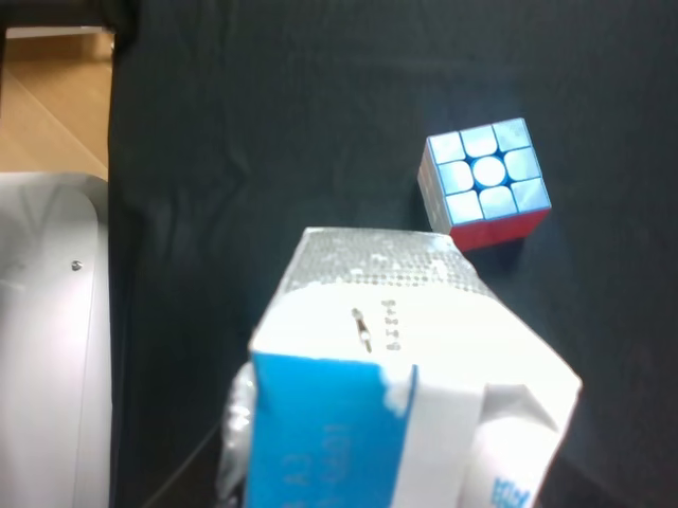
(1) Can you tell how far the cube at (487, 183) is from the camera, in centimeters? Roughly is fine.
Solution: 35cm
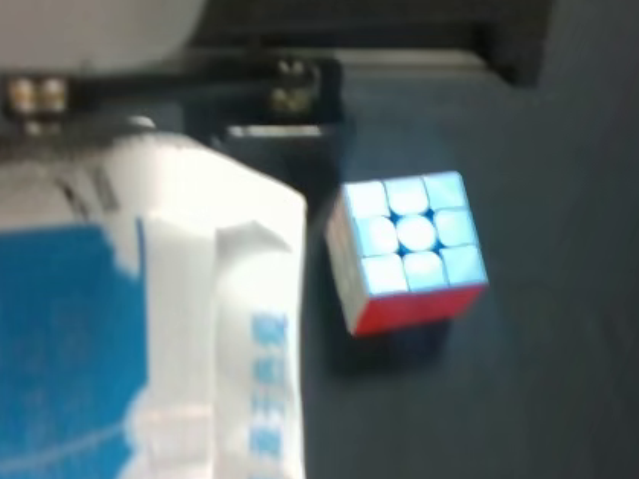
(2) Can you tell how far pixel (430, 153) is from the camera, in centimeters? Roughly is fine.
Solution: 50cm
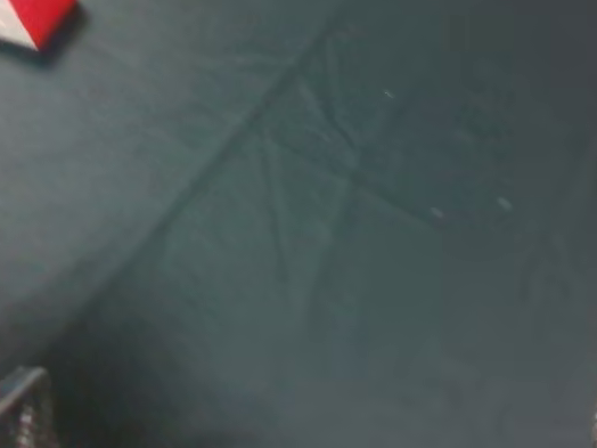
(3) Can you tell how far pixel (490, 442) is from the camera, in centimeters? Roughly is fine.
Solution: 37cm
